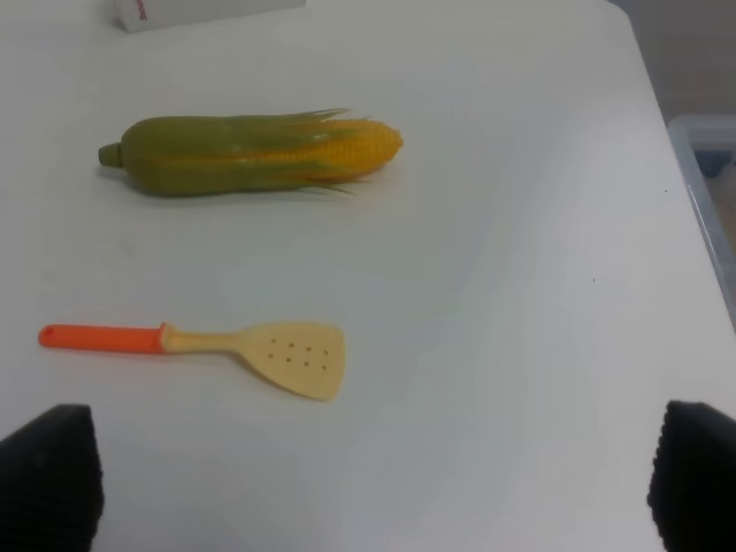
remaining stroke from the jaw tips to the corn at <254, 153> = 36.8 centimetres
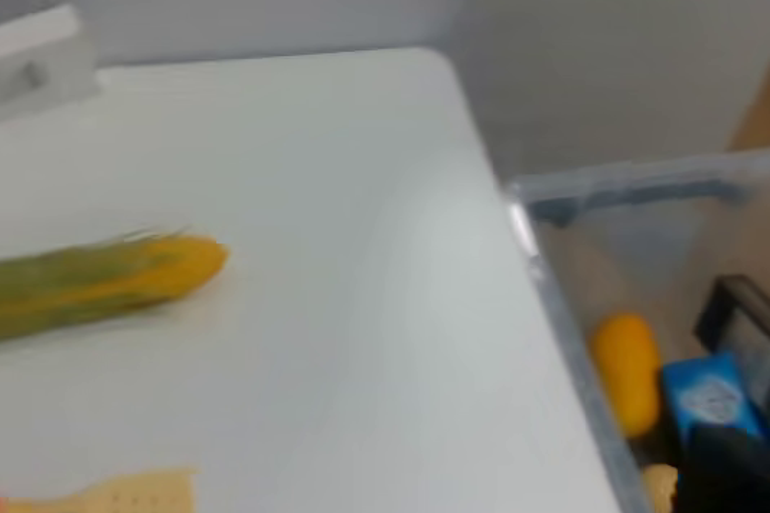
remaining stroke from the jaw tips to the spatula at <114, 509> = 31.3 centimetres
